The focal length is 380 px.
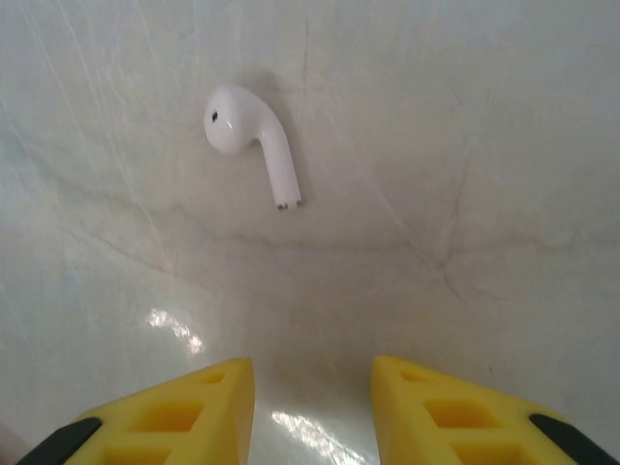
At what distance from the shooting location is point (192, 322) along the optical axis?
0.104 meters

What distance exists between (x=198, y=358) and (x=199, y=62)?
78mm

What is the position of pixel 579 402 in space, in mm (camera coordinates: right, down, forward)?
(60, 37, 83)

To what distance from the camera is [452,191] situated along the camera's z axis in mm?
85

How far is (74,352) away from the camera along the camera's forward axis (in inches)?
4.49

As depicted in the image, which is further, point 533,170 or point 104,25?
point 104,25

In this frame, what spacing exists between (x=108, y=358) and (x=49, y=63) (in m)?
0.086

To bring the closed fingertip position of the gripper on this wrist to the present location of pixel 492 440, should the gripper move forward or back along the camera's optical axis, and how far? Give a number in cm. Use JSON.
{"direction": "back", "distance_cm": 3.6}

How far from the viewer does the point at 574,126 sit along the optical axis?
0.078 metres

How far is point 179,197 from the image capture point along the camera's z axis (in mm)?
101

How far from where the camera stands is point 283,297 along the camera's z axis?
0.318ft

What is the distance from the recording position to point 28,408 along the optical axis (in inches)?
4.73

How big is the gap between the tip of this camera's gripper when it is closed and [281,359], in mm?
10

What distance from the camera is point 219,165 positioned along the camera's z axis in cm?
9.8

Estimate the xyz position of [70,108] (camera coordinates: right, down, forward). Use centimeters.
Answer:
(-6.7, -3.5, 10.7)

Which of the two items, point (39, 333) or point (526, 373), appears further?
point (39, 333)

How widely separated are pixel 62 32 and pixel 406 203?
105 millimetres

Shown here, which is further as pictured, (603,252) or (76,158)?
(76,158)

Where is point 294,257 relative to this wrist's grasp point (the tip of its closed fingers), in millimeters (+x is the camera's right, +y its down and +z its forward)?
(-4, -29, 2)

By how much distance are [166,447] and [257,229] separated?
5.2 centimetres

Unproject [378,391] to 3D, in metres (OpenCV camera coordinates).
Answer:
(0.016, 0.035, 0.084)

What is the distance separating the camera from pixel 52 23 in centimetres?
10.5

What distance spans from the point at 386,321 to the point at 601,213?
5.1cm

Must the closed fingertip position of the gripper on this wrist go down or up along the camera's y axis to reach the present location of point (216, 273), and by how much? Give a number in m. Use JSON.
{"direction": "up", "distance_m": 0.025}

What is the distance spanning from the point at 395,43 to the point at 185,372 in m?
0.100
